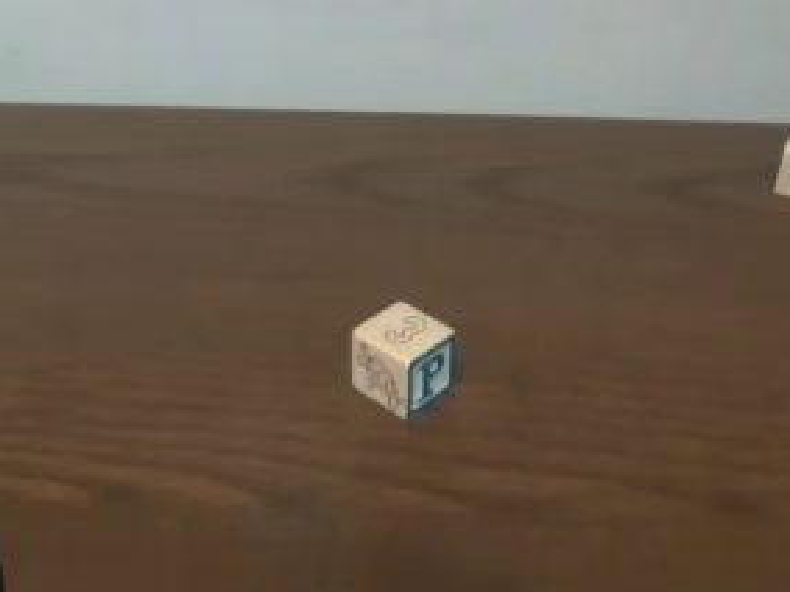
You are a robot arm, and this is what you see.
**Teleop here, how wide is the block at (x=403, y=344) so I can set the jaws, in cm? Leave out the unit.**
4.6

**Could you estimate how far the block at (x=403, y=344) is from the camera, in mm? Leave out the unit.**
354

